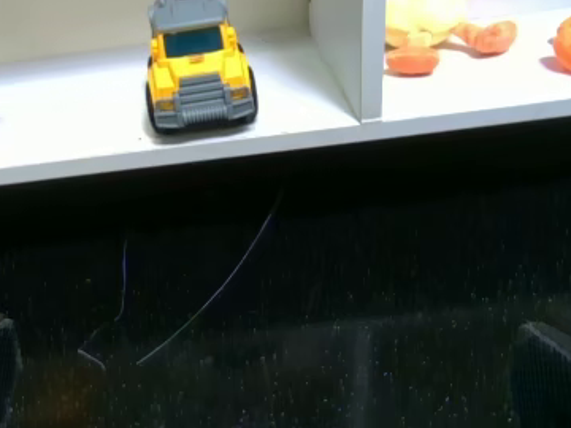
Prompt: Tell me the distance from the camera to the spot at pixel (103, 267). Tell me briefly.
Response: Close to 360mm.

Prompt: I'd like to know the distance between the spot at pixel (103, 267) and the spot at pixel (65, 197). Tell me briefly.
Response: I get 110mm.

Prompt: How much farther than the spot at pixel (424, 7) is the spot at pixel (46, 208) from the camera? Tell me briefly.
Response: Looks like 89mm.

